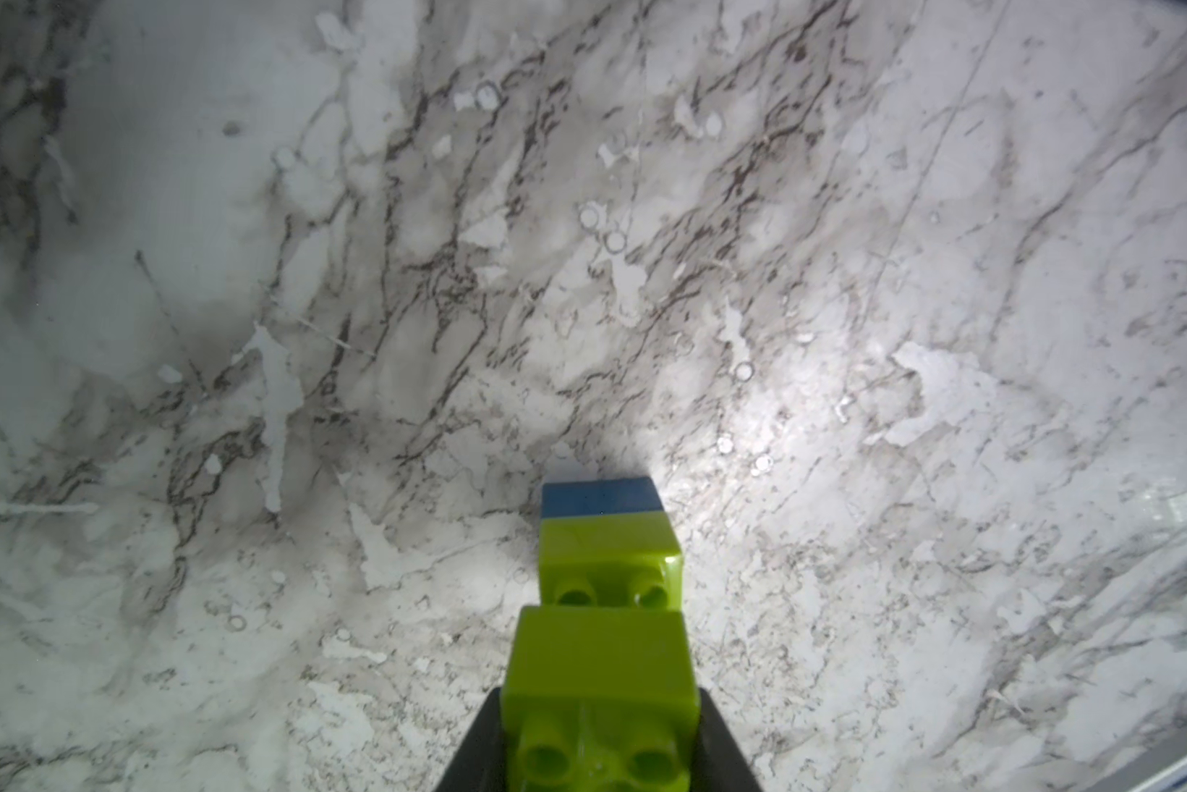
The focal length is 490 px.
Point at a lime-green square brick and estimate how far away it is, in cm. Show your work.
Pixel: (600, 696)
Opposite edges: (503, 726), (695, 732)
Span in pixels = sqrt((695 - 503)^2 + (732 - 726)^2) = 192 px
Actual span ≈ 2.9 cm
Depth = focal length * actual span / span in pixels = 490 * 2.9 / 192 = 7.4 cm
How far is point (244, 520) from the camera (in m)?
0.13
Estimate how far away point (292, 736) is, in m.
0.16
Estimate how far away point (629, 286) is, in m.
0.12
